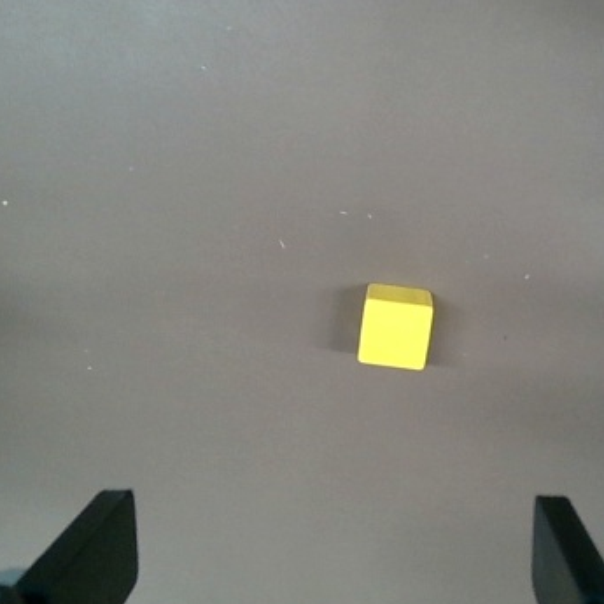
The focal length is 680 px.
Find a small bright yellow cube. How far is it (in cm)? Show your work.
Pixel: (394, 337)
Opposite edges: (391, 367), (401, 287)
Apparent span = √((401 − 391)² + (367 − 287)²) = 81 px
True span ≈ 6.1 cm
Distance = focal length × true span ÷ apparent span = 680 × 6.1 ÷ 81 = 51.2 cm
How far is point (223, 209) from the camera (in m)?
0.523
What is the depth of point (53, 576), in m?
0.115
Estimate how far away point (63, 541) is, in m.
0.126
